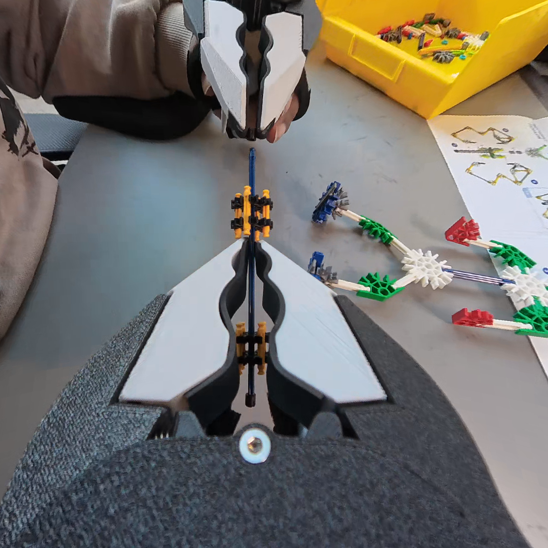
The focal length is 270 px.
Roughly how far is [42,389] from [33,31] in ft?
1.111

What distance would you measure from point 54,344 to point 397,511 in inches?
8.74

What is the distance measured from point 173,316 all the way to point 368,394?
60 mm

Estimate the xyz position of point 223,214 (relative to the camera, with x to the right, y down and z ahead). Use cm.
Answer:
(-4.9, -5.6, 25.2)

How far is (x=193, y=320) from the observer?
3.31 inches

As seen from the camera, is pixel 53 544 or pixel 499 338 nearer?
pixel 53 544

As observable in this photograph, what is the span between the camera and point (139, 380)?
6.6cm

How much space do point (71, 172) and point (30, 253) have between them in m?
0.105

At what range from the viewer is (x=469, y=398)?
19.7 centimetres

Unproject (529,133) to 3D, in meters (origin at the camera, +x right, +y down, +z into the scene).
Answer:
(0.308, -0.171, 0.354)

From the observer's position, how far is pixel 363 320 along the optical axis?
89 mm

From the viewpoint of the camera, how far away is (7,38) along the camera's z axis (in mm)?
248

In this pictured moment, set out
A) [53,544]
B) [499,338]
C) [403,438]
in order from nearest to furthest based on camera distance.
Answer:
[53,544] < [403,438] < [499,338]

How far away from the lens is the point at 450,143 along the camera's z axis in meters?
0.335

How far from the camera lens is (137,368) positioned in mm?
69

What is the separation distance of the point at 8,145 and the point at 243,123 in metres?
0.203

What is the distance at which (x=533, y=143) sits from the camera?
1.129ft

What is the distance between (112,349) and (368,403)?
6.8cm

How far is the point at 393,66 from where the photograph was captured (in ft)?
1.090

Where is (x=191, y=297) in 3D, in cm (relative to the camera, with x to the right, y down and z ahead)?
(-2.9, 0.8, 9.3)

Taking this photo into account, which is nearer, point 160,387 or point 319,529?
point 319,529

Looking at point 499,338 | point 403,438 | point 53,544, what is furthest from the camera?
point 499,338
